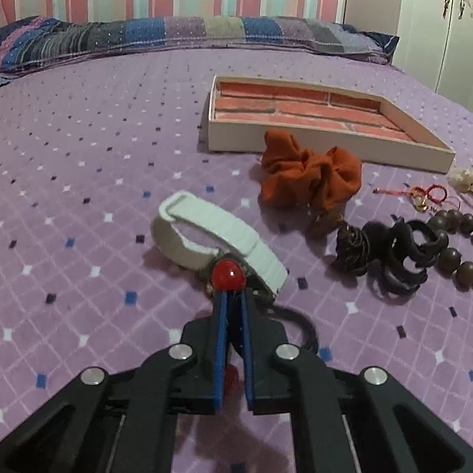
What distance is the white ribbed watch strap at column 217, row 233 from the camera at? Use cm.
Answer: 14.7 centimetres
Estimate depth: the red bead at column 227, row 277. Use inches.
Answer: 4.8 inches
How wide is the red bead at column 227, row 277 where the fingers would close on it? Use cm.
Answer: 1.5 centimetres
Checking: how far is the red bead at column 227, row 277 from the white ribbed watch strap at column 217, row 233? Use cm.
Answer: 3.2 centimetres
